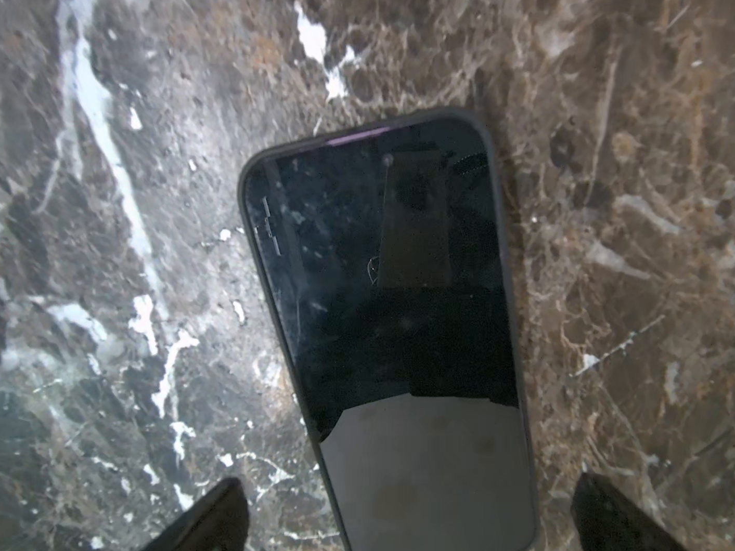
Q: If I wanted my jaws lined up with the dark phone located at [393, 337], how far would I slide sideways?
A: That's 4 millimetres to the left.
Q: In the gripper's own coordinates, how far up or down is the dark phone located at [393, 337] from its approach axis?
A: Approximately 25 millimetres up.
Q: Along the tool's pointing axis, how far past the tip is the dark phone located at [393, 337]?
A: The dark phone located at [393, 337] is 34 millimetres ahead.
